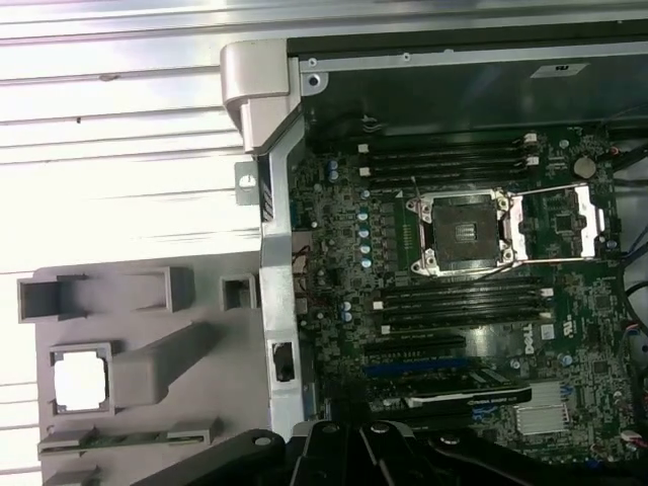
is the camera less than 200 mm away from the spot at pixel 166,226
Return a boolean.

false

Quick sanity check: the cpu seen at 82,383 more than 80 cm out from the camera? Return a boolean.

false

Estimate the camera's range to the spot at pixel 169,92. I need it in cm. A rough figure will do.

38 cm

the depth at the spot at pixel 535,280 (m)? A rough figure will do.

0.36 m

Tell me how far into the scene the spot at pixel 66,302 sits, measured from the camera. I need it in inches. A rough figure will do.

14 in

